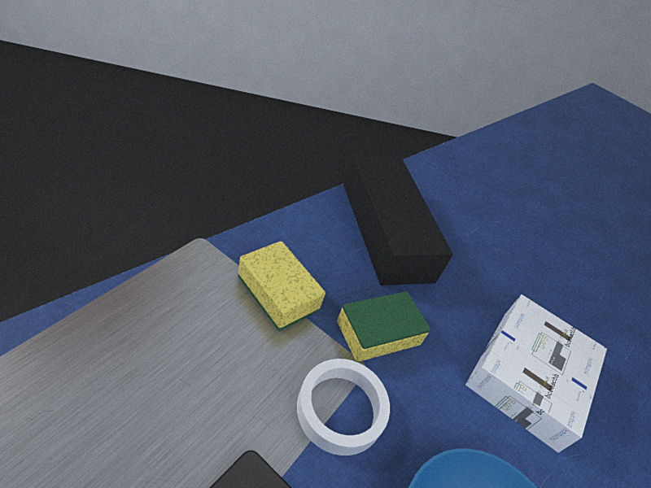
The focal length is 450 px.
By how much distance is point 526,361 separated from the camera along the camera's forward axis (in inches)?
21.58

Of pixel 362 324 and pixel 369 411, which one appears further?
pixel 362 324

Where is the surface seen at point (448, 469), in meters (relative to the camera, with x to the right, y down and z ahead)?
(0.123, 0.226, 0.454)

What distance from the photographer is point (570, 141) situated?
3.672 ft

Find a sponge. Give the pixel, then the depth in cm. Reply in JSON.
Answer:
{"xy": [382, 325], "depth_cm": 55.1}

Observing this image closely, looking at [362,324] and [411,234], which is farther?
[411,234]

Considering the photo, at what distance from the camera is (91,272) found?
1.570 meters

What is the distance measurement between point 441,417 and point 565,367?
17.0cm

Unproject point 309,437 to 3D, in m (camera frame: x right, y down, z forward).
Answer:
(-0.016, 0.201, 0.471)

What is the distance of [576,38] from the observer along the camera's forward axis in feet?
7.879

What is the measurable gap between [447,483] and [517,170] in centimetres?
70.4

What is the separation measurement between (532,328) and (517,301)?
4.3cm

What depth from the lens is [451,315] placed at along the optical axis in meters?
0.636

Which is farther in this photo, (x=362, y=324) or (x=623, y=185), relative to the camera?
(x=623, y=185)

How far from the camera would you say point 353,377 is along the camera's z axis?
52.4 centimetres

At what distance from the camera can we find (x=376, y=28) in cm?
238.9

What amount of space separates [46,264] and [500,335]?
5.025ft

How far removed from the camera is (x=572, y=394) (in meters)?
0.529

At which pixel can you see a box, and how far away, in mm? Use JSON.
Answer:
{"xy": [539, 373], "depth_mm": 540}
